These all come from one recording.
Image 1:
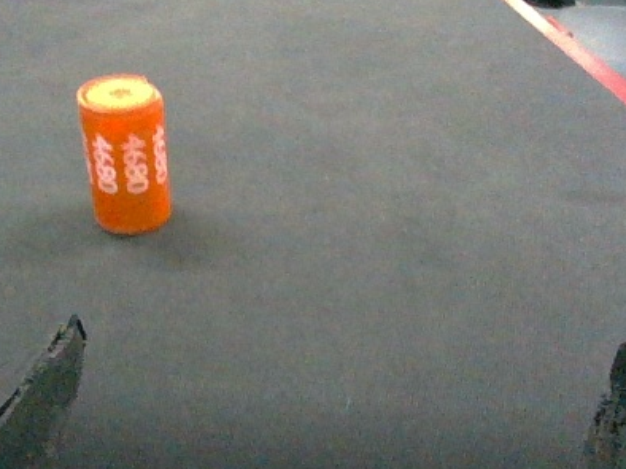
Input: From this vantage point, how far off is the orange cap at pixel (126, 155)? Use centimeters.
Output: 33.3 cm
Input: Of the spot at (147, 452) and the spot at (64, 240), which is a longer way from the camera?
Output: the spot at (64, 240)
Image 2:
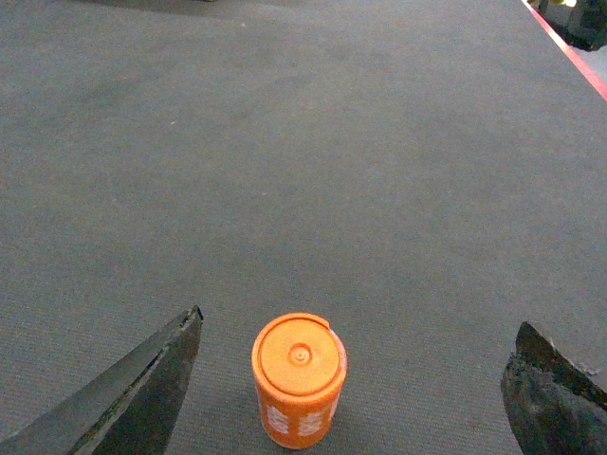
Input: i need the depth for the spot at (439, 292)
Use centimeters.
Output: 31.1 cm
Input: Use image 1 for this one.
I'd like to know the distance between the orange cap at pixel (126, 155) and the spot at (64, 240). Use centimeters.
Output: 6.7 cm
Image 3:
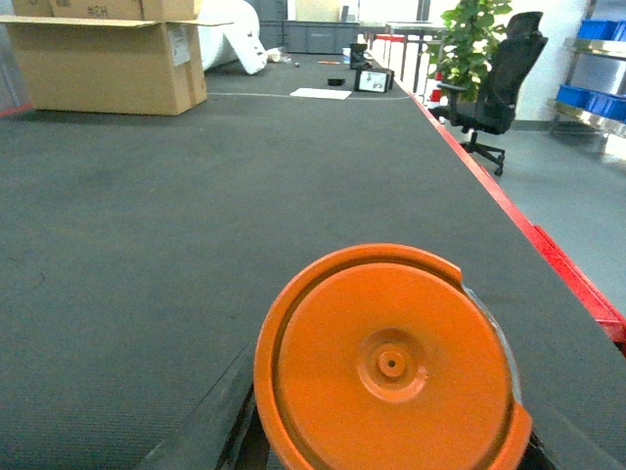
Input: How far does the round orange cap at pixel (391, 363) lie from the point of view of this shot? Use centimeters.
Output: 6.7 cm
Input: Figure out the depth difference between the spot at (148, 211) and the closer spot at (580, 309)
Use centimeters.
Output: 18.4 cm
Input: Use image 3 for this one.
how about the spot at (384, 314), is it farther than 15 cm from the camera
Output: nope
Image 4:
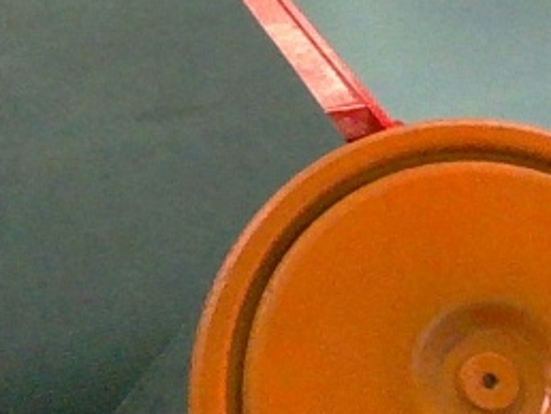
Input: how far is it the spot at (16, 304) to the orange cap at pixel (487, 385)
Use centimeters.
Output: 38.8 cm
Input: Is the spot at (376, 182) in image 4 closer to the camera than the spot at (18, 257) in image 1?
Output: yep
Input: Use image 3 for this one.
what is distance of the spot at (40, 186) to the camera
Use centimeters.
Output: 71.3 cm
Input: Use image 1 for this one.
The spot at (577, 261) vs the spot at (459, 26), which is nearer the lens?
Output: the spot at (577, 261)
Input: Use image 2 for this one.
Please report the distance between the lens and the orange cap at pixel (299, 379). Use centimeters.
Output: 17.1 cm
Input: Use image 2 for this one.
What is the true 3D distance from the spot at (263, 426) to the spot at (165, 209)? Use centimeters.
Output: 22.3 cm
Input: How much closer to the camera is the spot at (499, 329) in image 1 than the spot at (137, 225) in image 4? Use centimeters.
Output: 15.0 cm
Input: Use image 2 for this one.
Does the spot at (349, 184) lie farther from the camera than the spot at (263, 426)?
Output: yep
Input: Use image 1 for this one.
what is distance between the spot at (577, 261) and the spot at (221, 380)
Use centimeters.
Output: 21.6 cm
